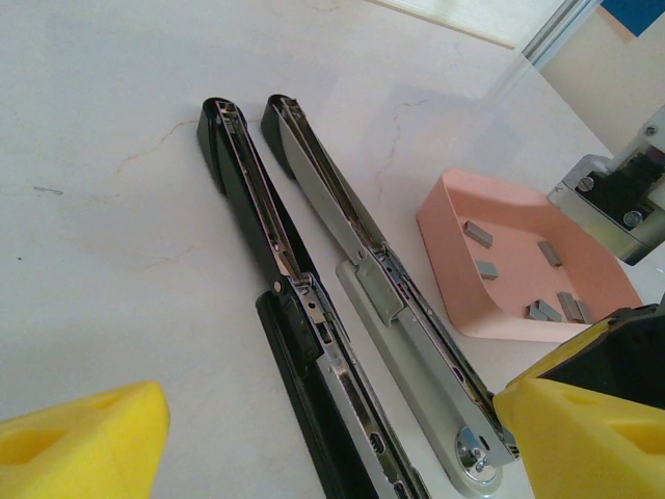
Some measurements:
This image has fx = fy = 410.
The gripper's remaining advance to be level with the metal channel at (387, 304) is 13 centimeters.
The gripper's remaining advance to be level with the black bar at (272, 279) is 12 centimeters.
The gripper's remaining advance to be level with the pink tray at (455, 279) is 17 centimeters.
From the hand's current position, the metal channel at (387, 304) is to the right.
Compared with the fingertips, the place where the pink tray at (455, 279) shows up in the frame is higher.
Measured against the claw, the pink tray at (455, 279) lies right.
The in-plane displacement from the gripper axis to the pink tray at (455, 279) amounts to 8 centimeters right and 7 centimeters down.
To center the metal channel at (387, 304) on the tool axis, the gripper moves 3 centimeters right and 6 centimeters down.
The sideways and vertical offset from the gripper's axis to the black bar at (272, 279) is 3 centimeters left and 4 centimeters down.
